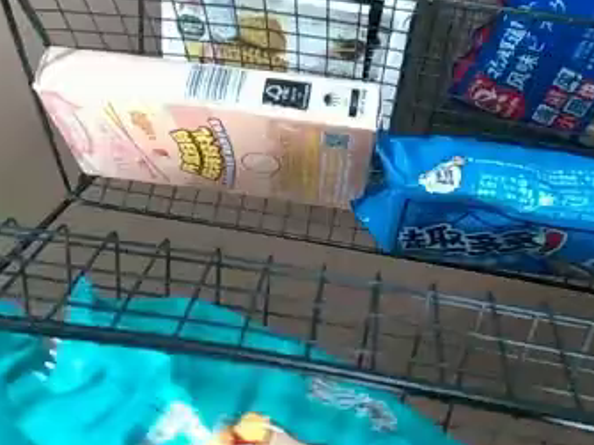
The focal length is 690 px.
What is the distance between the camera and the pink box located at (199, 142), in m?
Around 0.326 m.
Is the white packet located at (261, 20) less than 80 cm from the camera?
Yes.
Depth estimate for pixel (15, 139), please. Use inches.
Somewhere near 22.0 in.
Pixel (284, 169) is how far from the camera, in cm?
Pixel (284, 169) sits about 33.5 cm away.
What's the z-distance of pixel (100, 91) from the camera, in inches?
About 12.1 in.
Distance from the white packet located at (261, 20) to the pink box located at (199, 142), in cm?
approx 13.4 cm
